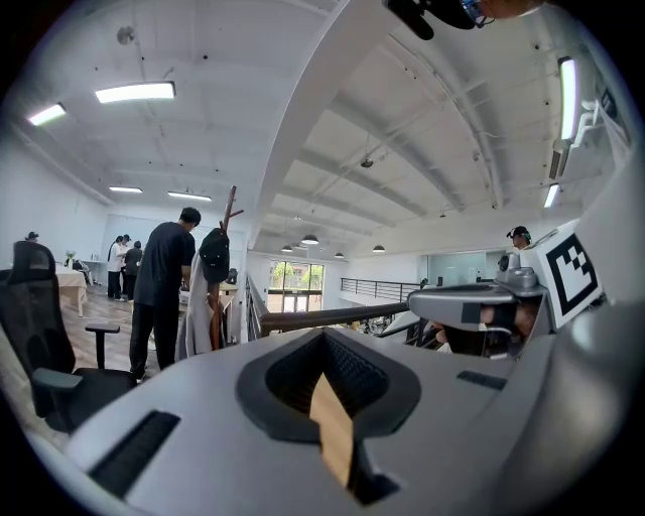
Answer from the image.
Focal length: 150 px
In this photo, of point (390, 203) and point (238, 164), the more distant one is point (390, 203).
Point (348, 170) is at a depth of 2.54 meters.
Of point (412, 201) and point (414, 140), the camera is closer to point (414, 140).
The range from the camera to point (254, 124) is 1.96 meters.
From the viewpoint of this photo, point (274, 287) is 5.63 meters away.
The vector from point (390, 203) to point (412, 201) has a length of 0.72 meters.
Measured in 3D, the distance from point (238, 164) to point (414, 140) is 3.71 meters.
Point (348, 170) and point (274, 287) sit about 4.78 meters from each other.
